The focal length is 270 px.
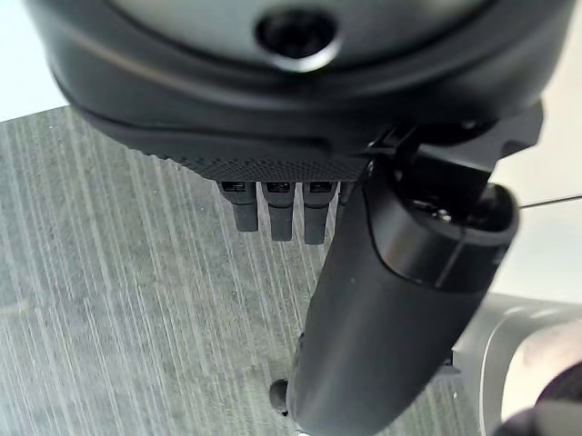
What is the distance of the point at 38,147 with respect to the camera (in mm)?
571

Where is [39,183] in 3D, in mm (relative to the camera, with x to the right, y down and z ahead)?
(-554, -96, 572)

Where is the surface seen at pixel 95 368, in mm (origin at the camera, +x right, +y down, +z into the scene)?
(-449, 297, 589)

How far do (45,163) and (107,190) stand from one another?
139 mm

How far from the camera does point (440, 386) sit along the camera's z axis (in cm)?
62.6

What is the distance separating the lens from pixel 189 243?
0.588 meters

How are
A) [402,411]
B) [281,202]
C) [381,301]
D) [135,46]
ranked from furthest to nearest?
[281,202] > [402,411] > [381,301] > [135,46]

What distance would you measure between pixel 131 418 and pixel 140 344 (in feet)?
0.546

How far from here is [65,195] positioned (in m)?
0.576

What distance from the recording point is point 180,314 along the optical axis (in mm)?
591

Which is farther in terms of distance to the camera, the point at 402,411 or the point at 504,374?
the point at 504,374

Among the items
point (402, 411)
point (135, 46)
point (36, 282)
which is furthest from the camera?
point (36, 282)

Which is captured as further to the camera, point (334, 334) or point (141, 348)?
point (141, 348)

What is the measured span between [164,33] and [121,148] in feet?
2.187

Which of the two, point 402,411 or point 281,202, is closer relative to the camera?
point 402,411

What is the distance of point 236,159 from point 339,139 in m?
0.028

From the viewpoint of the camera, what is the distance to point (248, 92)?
4.8 cm

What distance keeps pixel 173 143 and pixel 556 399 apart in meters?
0.162

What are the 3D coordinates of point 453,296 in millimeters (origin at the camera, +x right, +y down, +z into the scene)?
(32, 14, 59)

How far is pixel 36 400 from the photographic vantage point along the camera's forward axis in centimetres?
58.7

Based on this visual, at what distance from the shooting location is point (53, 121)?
0.572 meters

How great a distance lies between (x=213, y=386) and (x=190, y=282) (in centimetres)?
23.3

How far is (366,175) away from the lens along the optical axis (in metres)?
0.064
